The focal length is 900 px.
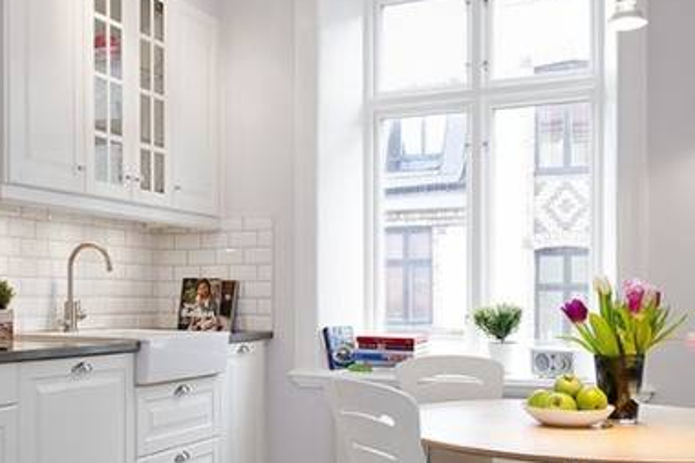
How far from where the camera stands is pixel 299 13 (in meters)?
4.45

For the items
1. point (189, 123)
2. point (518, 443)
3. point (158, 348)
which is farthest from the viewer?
point (189, 123)

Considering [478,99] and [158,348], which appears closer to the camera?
[158,348]

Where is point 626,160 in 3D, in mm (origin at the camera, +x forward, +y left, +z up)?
(3839, -1124, 281)

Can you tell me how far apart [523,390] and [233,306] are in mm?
1424

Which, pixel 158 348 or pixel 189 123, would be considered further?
pixel 189 123

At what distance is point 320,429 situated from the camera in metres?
4.24

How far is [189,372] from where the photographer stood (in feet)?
11.7

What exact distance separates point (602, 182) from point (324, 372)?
1.56m

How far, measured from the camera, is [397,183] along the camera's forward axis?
188 inches

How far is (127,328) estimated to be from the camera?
13.9 ft

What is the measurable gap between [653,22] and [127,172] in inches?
88.1

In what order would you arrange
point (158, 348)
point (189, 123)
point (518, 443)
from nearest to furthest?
point (518, 443) < point (158, 348) < point (189, 123)

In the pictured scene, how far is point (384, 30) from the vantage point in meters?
4.91

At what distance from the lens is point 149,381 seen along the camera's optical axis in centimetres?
332

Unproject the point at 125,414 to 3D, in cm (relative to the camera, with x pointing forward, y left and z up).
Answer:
(323, 82, -68)

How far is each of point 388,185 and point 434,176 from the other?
0.84 feet

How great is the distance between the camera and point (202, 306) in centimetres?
433

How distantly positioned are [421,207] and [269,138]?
2.84 ft

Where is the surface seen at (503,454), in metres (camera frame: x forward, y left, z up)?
(2.11, -0.36, -0.52)

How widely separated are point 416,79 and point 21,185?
2.32m

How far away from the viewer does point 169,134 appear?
13.4ft

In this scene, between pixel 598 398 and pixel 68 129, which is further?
pixel 68 129
